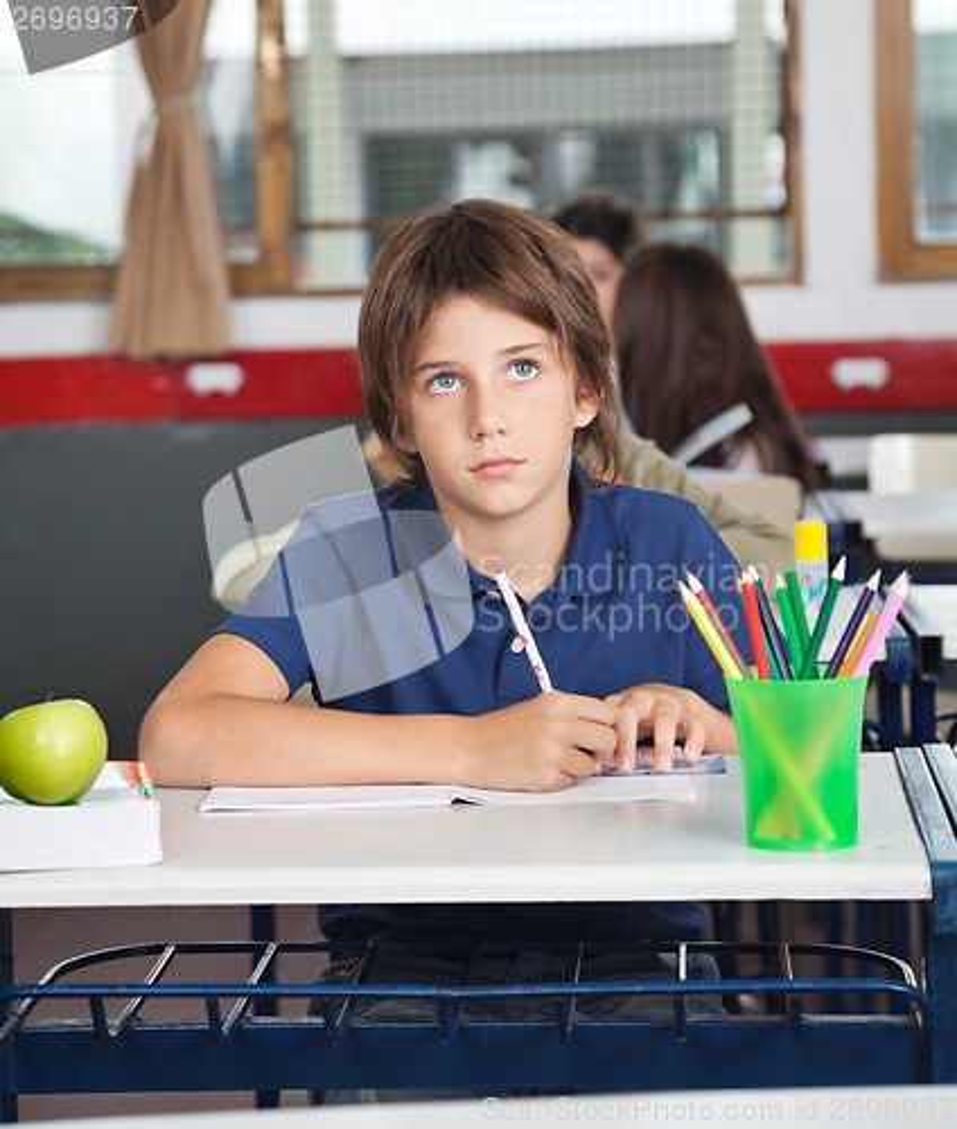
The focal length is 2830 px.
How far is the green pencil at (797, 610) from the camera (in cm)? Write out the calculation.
Edge pixels: (790, 570), (806, 648)
Physical span across the view ~ 5.1 cm
Span in pixels = sqrt((806 - 790)**2 + (648 - 570)**2) = 80 px
Depth = focal length * physical span / span in pixels = 2830 * 5.1 / 80 = 180.4 cm
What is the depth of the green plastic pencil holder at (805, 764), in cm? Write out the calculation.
Edge pixels: (796, 680), (796, 852)
Physical span across the view ~ 10.8 cm
Span in pixels = 852 - 680 = 172 px
Depth = focal length * physical span / span in pixels = 2830 * 10.8 / 172 = 177.7 cm
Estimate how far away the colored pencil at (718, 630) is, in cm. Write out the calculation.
Edge pixels: (687, 573), (750, 678)
Physical span across the view ~ 8.0 cm
Span in pixels = sqrt((750 - 687)**2 + (678 - 573)**2) = 122 px
Depth = focal length * physical span / span in pixels = 2830 * 8.0 / 122 = 185.6 cm
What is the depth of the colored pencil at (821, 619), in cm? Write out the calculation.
Edge pixels: (841, 557), (808, 680)
Physical span across the view ~ 8.0 cm
Span in pixels = sqrt((841 - 808)**2 + (680 - 557)**2) = 127 px
Depth = focal length * physical span / span in pixels = 2830 * 8.0 / 127 = 178.3 cm
